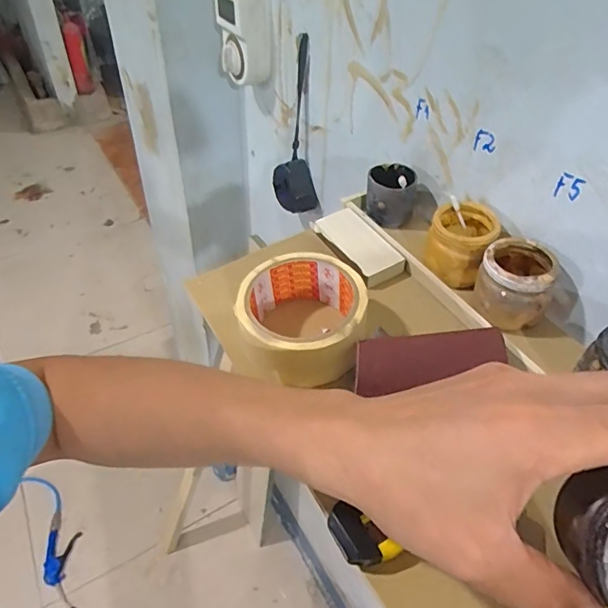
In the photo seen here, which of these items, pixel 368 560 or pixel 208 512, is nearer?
pixel 368 560

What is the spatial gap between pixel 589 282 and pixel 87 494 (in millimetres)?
1591

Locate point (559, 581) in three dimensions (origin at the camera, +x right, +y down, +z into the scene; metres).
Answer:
(0.100, 0.108, 0.189)

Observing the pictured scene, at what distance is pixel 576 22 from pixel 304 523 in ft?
4.205

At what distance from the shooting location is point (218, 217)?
949 mm

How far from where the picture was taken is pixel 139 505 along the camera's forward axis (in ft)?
4.960

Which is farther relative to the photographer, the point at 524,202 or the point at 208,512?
the point at 208,512

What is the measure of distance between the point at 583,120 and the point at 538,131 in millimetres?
37

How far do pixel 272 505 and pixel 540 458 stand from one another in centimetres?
148.5

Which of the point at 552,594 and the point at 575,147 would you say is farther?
the point at 575,147

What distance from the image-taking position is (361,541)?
0.884 feet

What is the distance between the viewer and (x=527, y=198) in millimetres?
374

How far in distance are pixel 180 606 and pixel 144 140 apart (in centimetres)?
126.2

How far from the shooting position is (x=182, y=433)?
29.2 centimetres

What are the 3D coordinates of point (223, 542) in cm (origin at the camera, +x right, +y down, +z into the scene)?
(-24.5, 72.3, 150.3)

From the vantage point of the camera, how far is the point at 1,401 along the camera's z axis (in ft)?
0.968

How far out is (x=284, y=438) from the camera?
0.797 ft

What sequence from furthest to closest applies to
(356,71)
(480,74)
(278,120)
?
1. (278,120)
2. (356,71)
3. (480,74)

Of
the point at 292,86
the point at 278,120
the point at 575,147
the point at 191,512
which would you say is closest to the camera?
the point at 575,147

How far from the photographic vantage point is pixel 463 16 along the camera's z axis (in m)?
0.362

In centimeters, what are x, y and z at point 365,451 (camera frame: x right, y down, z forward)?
(2.8, 6.5, 21.4)

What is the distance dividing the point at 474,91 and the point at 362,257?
165 mm

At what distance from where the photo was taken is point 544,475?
181 mm
